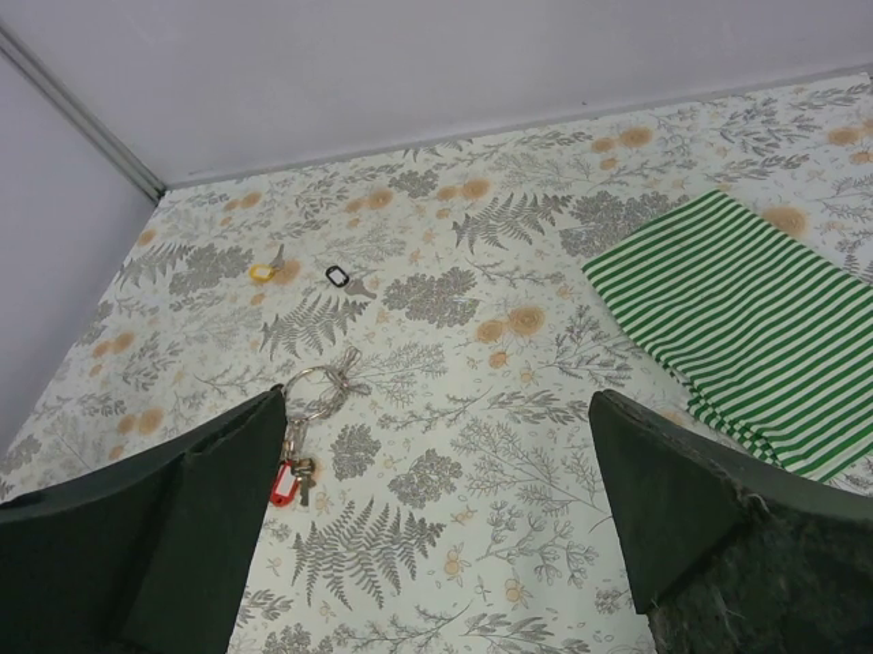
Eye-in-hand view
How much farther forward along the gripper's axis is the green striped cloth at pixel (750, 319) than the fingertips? ~24.2 cm
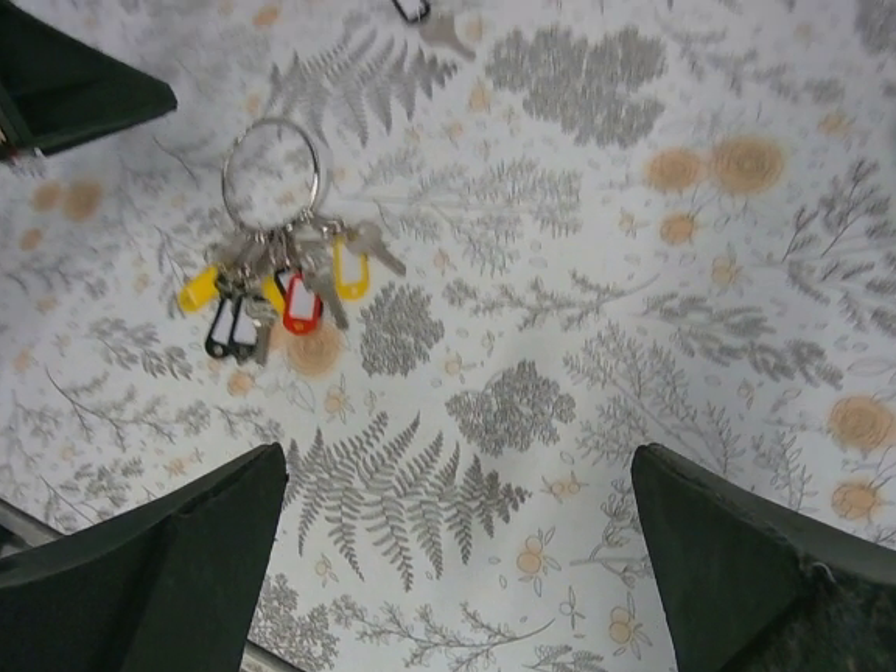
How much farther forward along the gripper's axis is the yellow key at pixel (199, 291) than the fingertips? ~24.5 cm
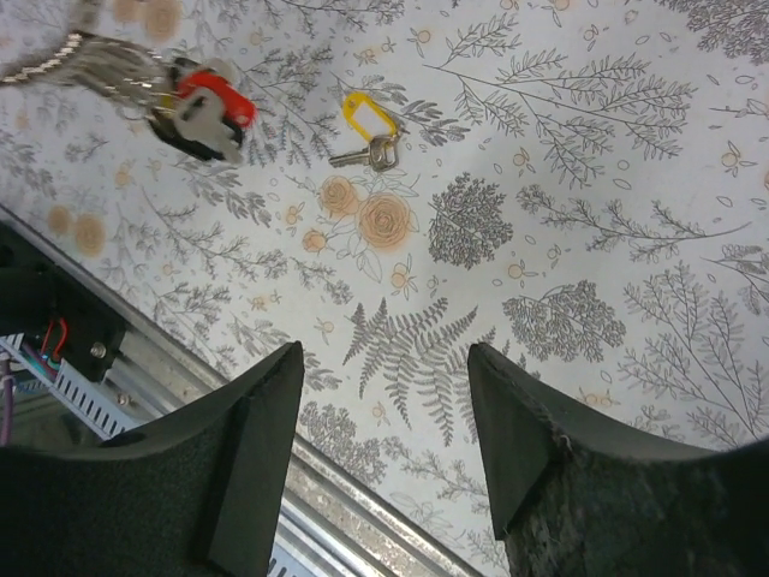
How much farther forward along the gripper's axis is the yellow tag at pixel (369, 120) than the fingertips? ~22.5 cm
